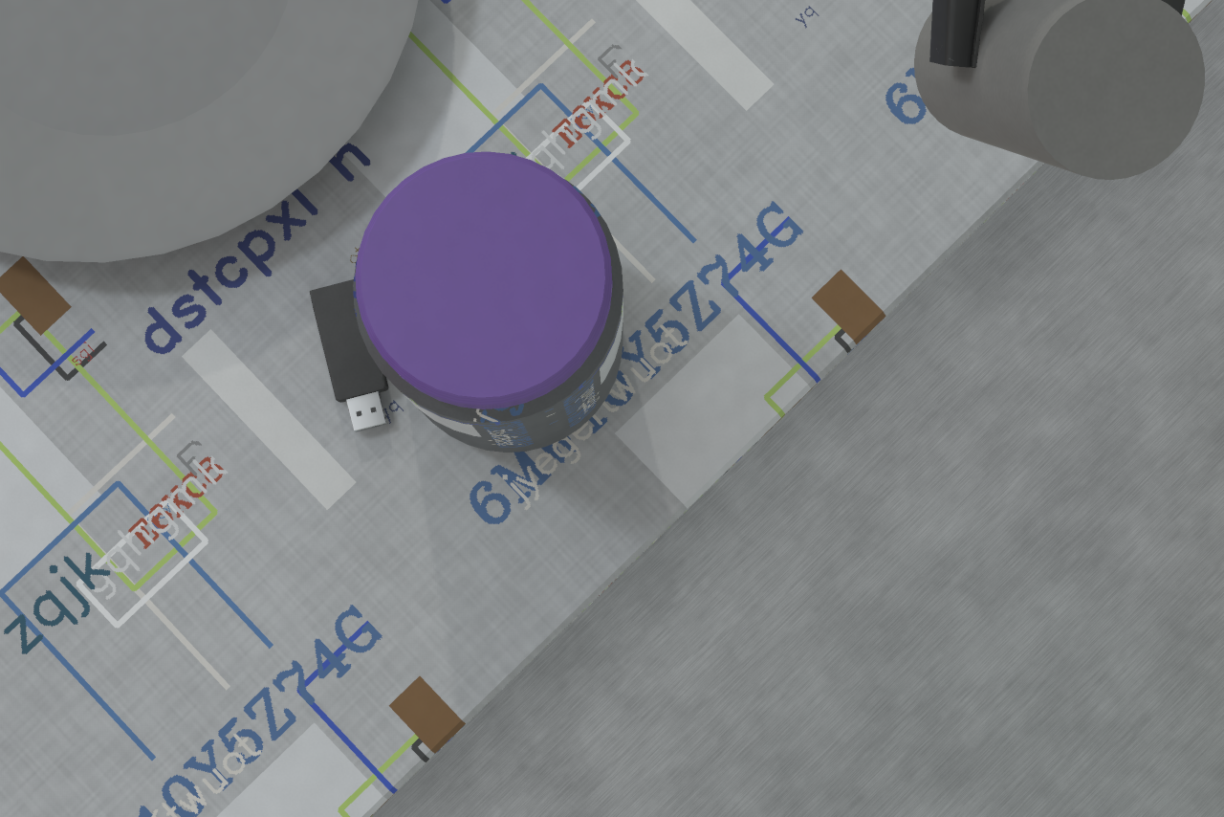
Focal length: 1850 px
Estimate how far from the lens the plug at (349, 356) is. Give it in inches.
26.0
Estimate how far from the lens the surface at (721, 600) is. Give it in inches.
62.9
Estimate how far from the lens the surface at (230, 64) is. Give it in inches.
26.6
